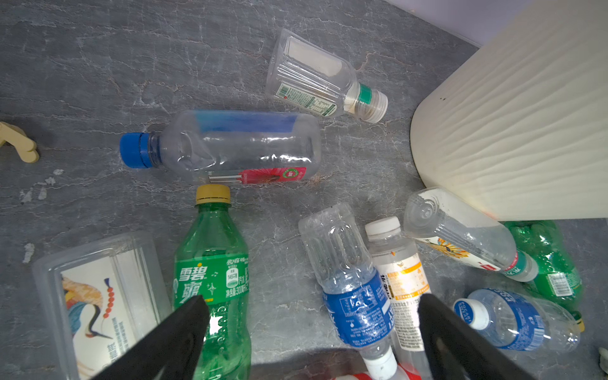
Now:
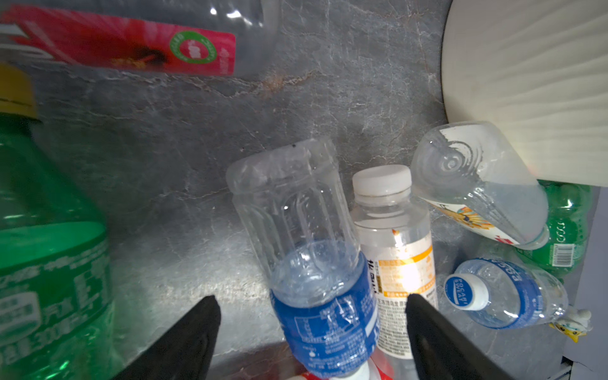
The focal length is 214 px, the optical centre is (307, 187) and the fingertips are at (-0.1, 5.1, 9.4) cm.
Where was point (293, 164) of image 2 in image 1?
[331, 215]
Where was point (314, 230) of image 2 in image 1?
[345, 247]
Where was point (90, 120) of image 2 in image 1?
[236, 206]
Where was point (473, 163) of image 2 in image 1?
[436, 211]
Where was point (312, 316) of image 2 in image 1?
[349, 296]
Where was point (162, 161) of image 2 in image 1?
[264, 223]
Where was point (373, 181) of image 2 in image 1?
[375, 225]
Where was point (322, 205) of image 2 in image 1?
[347, 234]
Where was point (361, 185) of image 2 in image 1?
[370, 228]
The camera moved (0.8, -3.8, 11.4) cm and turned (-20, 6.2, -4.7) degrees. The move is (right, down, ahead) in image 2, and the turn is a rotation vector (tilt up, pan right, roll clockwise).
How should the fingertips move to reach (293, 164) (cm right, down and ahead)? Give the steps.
Same point in image 1: (331, 215)
Lens distortion: small, but non-square pixels can throw off triangulation
Depth by eye ≈ 9.6 cm
Right of the camera = (x - centre x) × depth / focal length = (293 - 307) × 9.6 / 214 = -0.6 cm
Down from the camera = (y - centre y) × depth / focal length = (164 - 187) × 9.6 / 214 = -1.0 cm
Offset = (right, down, depth) - fingertips = (-0.6, -1.0, 9.6) - (-0.1, 5.1, 9.4) = (-0.5, -6.1, 0.2) cm
Is that point where the fingertips would close? no
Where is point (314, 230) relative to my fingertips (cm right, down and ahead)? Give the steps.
Same point in image 1: (345, 247)
Lens distortion: small
Corrected for the turn = (345, 247) rotated by (20, -6.2, 4.7) degrees = (319, 172)
Disparity in y = 172 - 230 = -58 px
Pixels from centre = 172 - 187 = -15 px
Depth = (focal length × move down - pixels from centre × move ahead) / disparity = (214 × (-3.8) - (-15) × 11.4) / (-58) = (-813.2 - (-171)) / (-58) = -642.2 / (-58) = 11.1 cm
Right of the camera = (x - centre x) × depth / focal length = (314 - 307) × 11.1 / 214 = 0.4 cm
Down from the camera = (y - centre y) × depth / focal length = (230 - 187) × 11.1 / 214 = 2.2 cm
Offset = (right, down, depth) - fingertips = (0.4, 2.2, 11.1) - (-0.1, 5.1, 9.4) = (0.5, -2.9, 1.7) cm
Is that point where the fingertips would close? no
